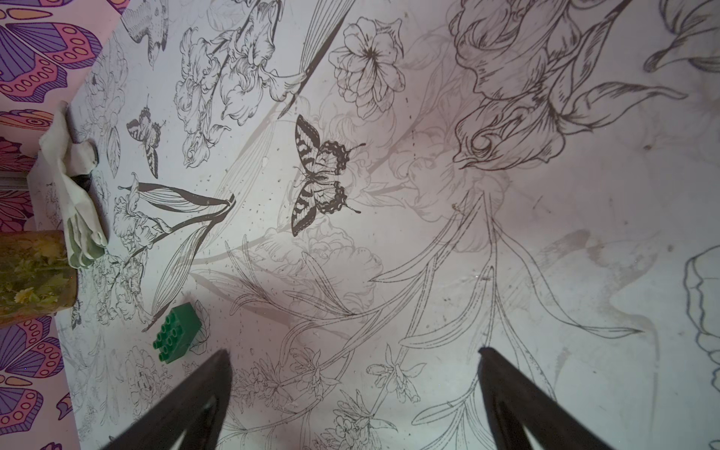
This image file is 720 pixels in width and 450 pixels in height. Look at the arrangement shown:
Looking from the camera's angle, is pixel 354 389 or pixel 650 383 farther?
pixel 354 389

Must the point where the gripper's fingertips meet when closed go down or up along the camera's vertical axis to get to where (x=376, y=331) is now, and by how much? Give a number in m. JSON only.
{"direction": "down", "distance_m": 0.026}

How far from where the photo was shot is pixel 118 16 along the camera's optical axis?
0.358 m

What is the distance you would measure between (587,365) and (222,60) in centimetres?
34.4

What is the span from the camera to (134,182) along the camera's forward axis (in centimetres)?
34.0

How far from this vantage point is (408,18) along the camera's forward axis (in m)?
0.160

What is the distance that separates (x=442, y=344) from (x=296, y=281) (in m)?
0.123

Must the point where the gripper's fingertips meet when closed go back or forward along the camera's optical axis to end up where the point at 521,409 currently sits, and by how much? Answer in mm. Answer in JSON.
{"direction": "back", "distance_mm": 23}

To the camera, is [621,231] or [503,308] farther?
[503,308]

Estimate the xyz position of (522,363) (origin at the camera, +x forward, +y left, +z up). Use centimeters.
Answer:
(14.4, -9.6, -7.6)

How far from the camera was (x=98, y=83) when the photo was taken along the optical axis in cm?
37.1

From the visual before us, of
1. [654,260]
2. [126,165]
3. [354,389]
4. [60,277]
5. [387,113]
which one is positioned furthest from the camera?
[60,277]

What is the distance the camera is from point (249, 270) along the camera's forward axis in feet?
0.808

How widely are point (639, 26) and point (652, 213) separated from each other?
0.078m

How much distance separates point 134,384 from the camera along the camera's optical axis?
0.386 m

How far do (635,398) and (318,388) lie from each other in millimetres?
198

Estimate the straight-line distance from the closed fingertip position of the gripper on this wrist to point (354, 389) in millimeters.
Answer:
127

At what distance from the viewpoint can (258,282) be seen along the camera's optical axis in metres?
0.242

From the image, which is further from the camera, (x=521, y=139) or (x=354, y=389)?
(x=354, y=389)

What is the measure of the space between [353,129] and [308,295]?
13.0 centimetres

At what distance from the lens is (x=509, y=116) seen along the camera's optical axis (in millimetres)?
139

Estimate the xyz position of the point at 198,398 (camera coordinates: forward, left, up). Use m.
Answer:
(0.077, 0.047, -0.050)

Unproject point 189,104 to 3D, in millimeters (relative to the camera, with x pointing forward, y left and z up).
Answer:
(272, 176, 115)

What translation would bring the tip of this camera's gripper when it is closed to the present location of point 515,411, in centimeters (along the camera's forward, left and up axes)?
(-2.1, -4.7, -0.2)

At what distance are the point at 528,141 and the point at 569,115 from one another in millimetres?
20

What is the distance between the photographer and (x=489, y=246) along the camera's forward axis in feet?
0.485

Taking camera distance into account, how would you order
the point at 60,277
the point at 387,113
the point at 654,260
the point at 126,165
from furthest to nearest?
the point at 60,277, the point at 126,165, the point at 387,113, the point at 654,260
